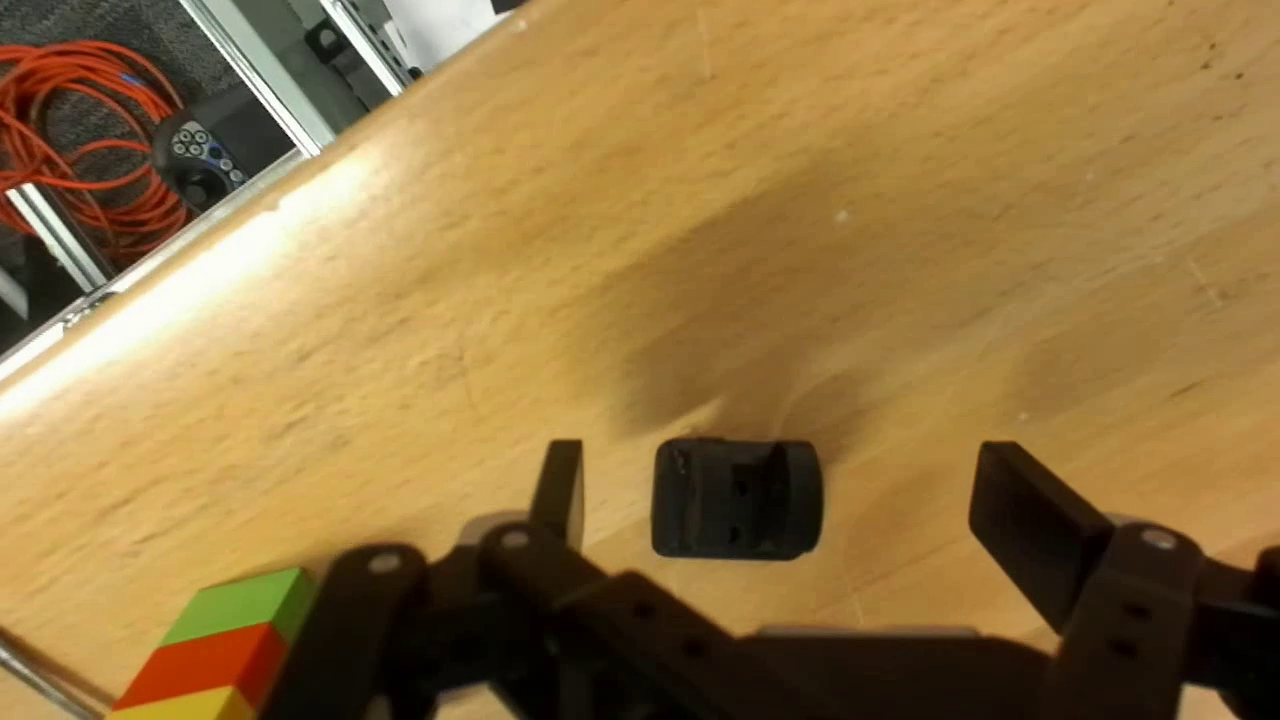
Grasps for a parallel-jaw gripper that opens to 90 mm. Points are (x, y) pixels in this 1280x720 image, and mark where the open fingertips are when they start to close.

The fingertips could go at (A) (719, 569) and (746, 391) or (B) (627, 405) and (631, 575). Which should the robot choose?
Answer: A

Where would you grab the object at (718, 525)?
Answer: [[727, 569], [738, 395]]

